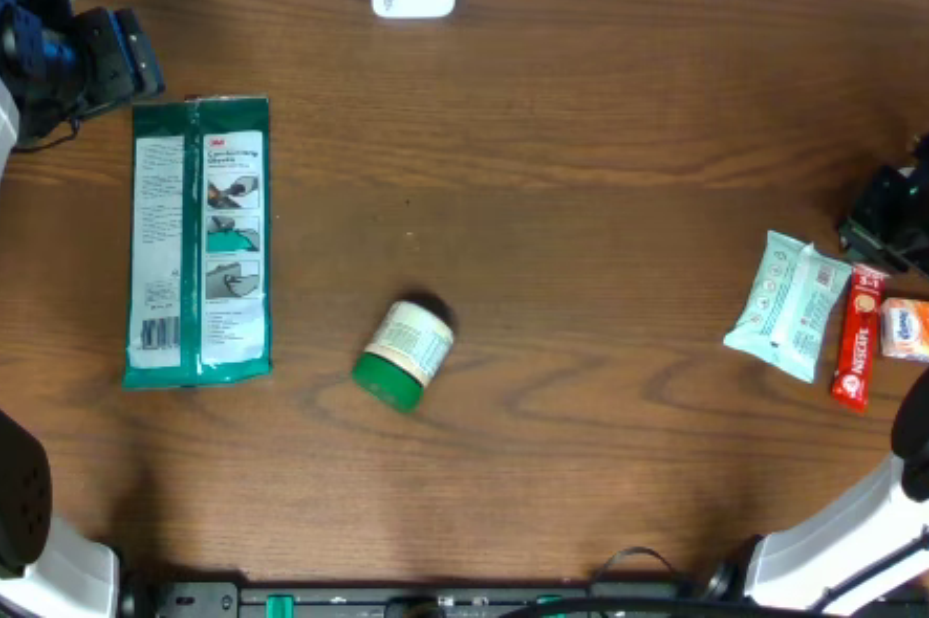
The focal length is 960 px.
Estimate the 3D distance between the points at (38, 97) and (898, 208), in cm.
67.0
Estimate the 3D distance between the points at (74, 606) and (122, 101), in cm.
34.6
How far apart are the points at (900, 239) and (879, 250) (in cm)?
2.3
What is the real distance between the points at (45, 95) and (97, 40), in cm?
7.4
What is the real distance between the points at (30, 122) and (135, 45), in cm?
9.5
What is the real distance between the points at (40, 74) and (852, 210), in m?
0.649
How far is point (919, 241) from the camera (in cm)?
77.2
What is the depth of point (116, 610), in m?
0.678
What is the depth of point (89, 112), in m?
0.698
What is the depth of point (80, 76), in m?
0.665
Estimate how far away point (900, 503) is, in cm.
54.0
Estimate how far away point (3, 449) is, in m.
0.448
